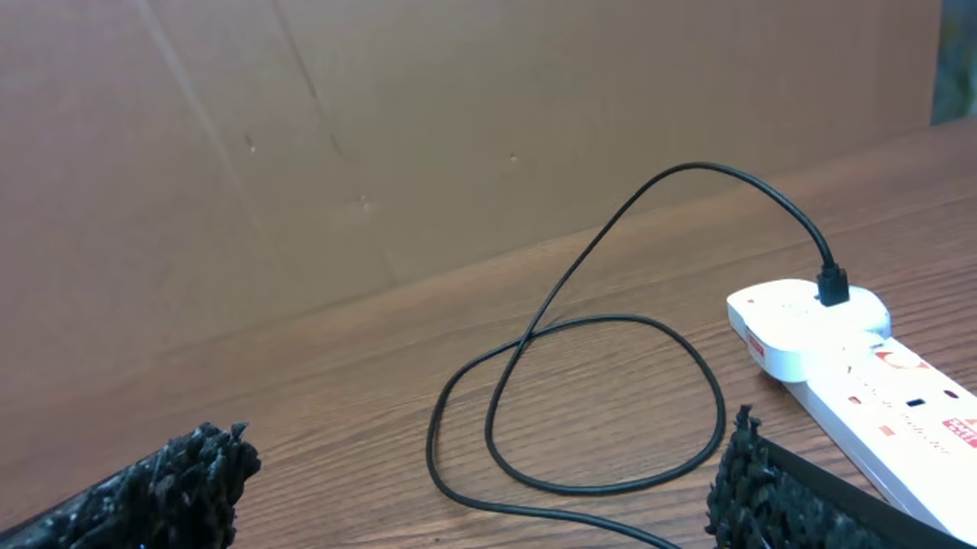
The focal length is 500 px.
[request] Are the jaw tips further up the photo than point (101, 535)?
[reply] Yes.
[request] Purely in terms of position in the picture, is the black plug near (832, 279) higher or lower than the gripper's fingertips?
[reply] Higher.
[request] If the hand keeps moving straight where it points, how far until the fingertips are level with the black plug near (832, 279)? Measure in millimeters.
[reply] 166 mm.
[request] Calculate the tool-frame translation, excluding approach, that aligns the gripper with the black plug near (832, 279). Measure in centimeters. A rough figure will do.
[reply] Right: 18 cm; down: 4 cm.
